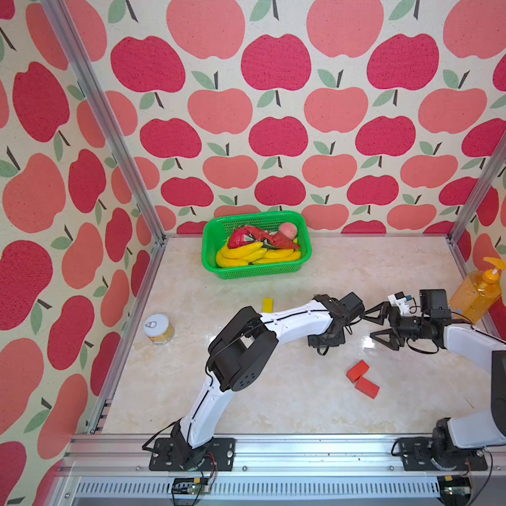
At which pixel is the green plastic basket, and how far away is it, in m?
(218, 228), 1.153 m
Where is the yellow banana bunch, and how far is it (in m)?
(247, 254), 1.064 m
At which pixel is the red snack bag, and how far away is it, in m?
(248, 235), 1.099 m
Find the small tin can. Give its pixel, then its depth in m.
(157, 327), 0.918 m
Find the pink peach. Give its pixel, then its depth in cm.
(289, 229), 115.6 cm
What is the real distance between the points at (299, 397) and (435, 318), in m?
0.415
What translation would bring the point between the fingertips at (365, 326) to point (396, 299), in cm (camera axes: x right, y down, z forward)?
8.8, -7.6, -0.1
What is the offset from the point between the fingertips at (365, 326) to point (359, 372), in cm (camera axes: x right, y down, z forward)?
-1.8, 12.9, -1.1
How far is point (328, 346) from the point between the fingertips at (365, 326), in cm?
14.1
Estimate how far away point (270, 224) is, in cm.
120.4
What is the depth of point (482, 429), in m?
0.555
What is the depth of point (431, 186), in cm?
111.0
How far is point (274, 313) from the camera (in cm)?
59.3
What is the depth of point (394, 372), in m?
0.893
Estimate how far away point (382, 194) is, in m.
1.137
